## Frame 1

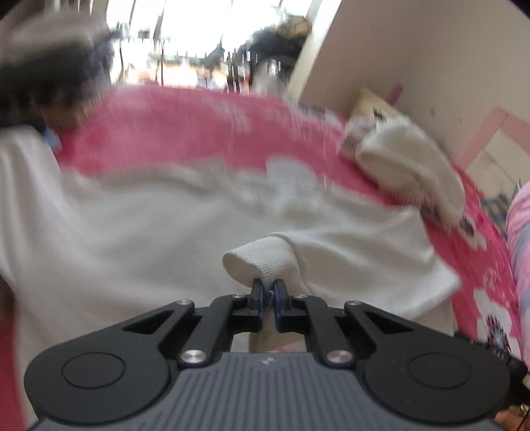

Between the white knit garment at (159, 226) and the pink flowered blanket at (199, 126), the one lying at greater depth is the pink flowered blanket.
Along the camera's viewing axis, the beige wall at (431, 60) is 1181 mm out.
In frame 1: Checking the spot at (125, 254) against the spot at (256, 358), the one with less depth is the spot at (256, 358).
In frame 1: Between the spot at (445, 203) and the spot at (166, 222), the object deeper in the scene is the spot at (445, 203).
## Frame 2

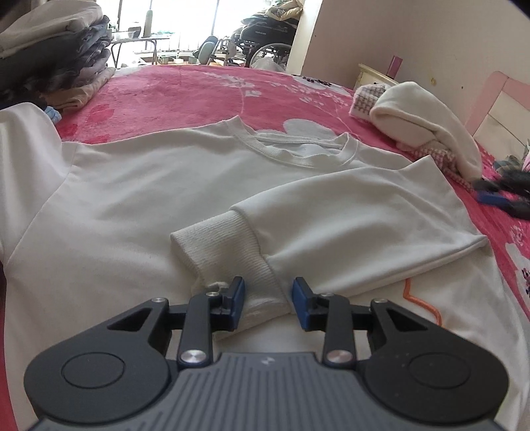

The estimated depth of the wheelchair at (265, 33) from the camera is 1523 mm.
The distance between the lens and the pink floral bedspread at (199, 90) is 421 mm.
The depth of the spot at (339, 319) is 82 mm.
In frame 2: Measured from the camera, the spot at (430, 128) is 430 mm away.
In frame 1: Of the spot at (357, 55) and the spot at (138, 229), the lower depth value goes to the spot at (138, 229).
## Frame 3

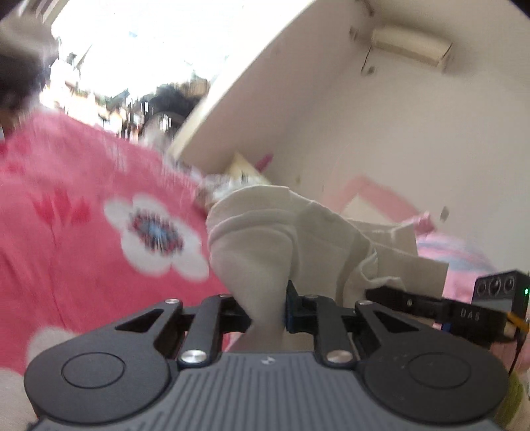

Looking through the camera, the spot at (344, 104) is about 1900 mm away.
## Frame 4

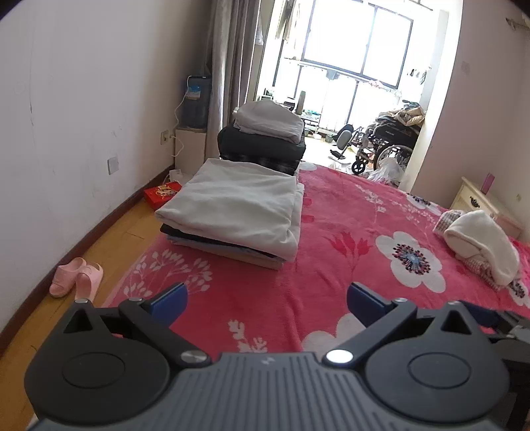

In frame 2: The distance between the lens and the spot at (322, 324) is 103 mm.
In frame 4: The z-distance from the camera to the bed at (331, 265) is 547 mm.
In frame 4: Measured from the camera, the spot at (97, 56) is 679 mm away.
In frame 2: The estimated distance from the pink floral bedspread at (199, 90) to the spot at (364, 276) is 445 mm.
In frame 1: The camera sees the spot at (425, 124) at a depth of 1366 mm.
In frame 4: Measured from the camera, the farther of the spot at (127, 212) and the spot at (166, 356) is the spot at (127, 212).
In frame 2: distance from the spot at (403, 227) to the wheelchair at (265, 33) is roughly 2011 mm
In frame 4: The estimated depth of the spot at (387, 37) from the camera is 2360 mm.
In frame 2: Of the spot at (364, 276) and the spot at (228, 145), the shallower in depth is the spot at (364, 276).
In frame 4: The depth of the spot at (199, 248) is 493 mm.
